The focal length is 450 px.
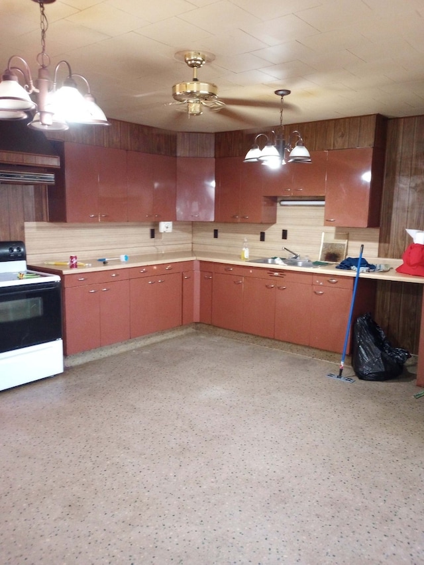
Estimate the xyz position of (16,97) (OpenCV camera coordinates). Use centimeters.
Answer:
(-86, -82, 197)

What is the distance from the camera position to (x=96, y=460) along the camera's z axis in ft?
8.95

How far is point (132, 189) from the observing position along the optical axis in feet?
16.6

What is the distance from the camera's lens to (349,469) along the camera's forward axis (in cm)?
269

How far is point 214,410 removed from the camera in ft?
11.2

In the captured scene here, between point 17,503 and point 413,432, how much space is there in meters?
2.54

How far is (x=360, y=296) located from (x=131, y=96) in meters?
2.82

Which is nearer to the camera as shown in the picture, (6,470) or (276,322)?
(6,470)

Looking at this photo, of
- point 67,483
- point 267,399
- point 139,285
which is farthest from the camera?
point 139,285

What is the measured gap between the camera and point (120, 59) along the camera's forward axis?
9.66 feet

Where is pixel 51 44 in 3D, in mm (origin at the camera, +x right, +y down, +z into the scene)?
(-967, -1435, 2697)

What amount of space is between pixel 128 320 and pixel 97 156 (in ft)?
5.73

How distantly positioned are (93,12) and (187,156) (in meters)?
3.35

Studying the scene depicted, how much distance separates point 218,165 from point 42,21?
11.8 feet

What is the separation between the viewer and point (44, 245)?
4.59 m

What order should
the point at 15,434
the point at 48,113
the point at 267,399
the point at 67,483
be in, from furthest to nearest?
the point at 267,399 → the point at 15,434 → the point at 67,483 → the point at 48,113

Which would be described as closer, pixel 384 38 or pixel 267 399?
pixel 384 38

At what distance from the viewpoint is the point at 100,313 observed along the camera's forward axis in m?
4.48

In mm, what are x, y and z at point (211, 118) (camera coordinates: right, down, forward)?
(-3, -1700, 4637)

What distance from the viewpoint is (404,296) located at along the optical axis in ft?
15.0

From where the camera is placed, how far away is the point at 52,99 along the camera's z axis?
2.09 meters

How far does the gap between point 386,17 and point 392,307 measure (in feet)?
9.95

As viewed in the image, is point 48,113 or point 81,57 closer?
point 48,113
